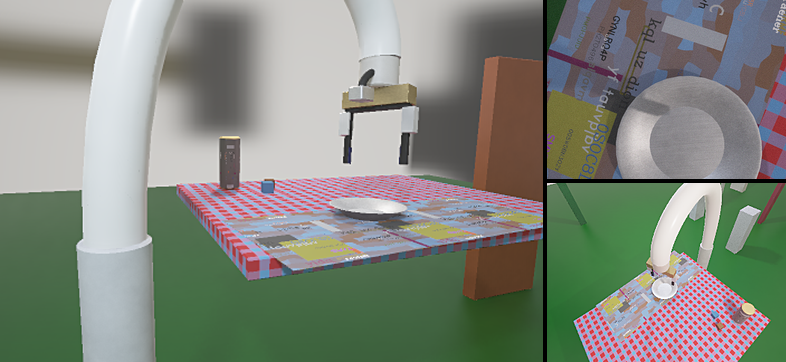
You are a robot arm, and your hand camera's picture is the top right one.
Find the distance between the surface at <592, 55> and the camera. Round it.
around 22 centimetres
depth of the plate @ <688, 135>
Round it.
around 20 centimetres
What distance is the surface at <770, 168> from the camera at? Round it.
around 20 centimetres
Could you work out the distance between the plate @ <688, 135> and the surface at <687, 65>? Round it.
around 8 centimetres
How far away does the surface at <557, 174> sit from the point where this was shot? Round it.
around 21 centimetres
